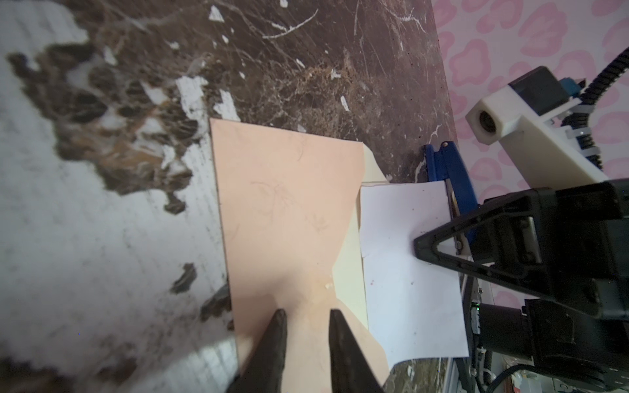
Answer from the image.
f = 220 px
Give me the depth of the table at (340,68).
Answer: about 16.3 centimetres
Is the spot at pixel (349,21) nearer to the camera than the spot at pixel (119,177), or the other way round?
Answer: the spot at pixel (119,177)
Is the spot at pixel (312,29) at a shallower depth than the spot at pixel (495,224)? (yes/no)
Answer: yes
